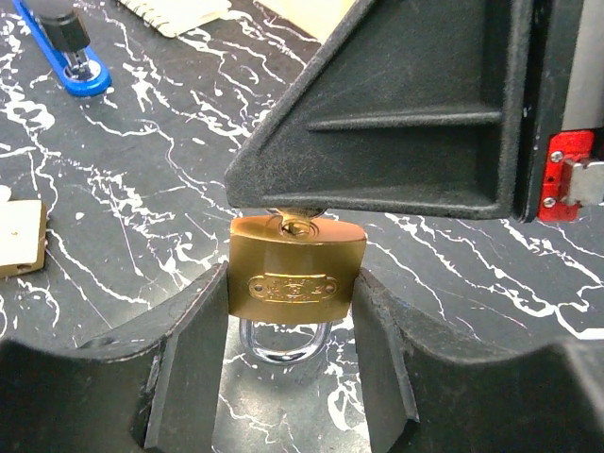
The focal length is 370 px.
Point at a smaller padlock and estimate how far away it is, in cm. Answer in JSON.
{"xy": [22, 217], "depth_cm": 22.7}
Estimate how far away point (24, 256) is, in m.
0.21
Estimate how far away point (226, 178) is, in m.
0.12
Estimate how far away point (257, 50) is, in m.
0.36
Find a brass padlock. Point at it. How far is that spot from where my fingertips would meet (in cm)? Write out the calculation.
Where the fingertips would meet: at (290, 276), depth ≈ 14.9 cm
Brass padlock: at (294, 264), depth ≈ 12.7 cm
Ahead = object depth − fingertip depth = 12.7 − 14.9 = -2.2 cm
Right of the fingertips ≈ 0.2 cm
Down from the fingertips ≈ -0.7 cm
Straight-line distance = √(ahead² + right² + down²) = √((-2.2)² + 0.2² + (-0.7)²) = 2.3 cm
